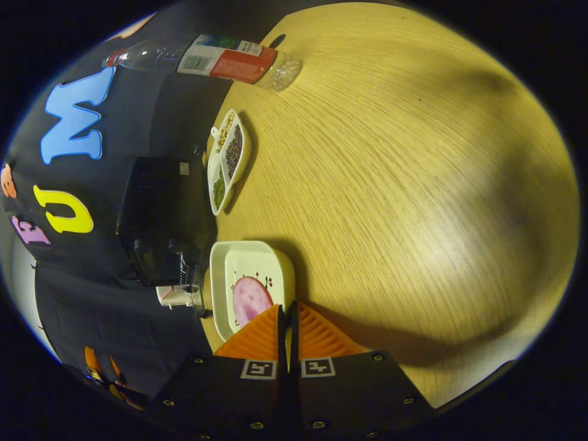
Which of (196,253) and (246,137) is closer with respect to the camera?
(246,137)

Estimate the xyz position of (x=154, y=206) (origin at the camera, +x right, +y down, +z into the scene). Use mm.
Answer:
(-246, -31, 283)

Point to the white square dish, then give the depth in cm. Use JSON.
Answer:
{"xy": [244, 259], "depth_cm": 20.8}

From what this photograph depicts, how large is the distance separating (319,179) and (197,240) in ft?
0.96

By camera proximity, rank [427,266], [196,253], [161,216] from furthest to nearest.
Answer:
[196,253] > [161,216] > [427,266]

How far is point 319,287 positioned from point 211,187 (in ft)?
0.90

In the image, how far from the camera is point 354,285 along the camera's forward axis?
4.25 inches

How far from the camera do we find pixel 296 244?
153 millimetres

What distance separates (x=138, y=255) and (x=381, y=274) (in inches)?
15.07

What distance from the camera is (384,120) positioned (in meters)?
0.09

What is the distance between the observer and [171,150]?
0.41m

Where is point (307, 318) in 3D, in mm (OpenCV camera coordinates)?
(9, 72, 113)

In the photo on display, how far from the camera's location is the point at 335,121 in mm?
118

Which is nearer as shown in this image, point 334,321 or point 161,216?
point 334,321

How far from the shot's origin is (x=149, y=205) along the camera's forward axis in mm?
278

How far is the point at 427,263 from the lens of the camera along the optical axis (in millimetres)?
74

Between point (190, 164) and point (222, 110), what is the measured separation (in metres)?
0.16

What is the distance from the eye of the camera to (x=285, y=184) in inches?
6.52
